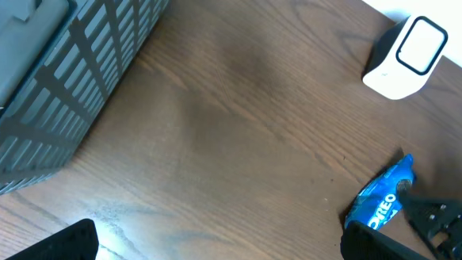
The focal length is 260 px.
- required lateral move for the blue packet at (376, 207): Right
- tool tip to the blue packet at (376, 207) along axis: 0.263m
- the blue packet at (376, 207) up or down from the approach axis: Down
